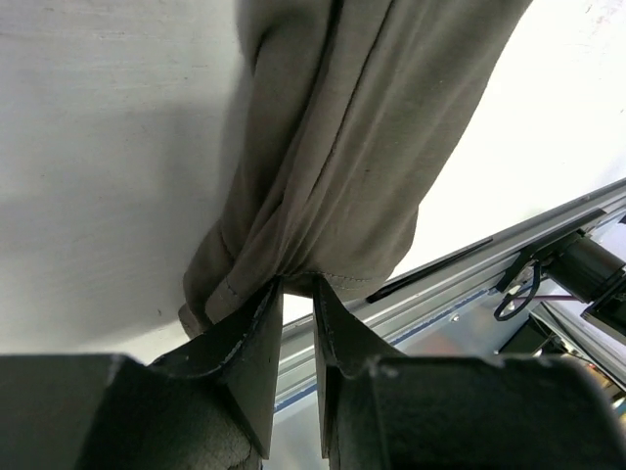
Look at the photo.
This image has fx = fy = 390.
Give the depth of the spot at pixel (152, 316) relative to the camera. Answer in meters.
0.130

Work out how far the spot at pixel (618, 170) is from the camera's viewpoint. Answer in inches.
15.5

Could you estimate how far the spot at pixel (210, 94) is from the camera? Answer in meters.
0.091

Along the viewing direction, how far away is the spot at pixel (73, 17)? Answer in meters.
0.067

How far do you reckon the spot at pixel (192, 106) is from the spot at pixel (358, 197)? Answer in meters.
0.074

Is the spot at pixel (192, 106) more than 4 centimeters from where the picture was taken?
yes

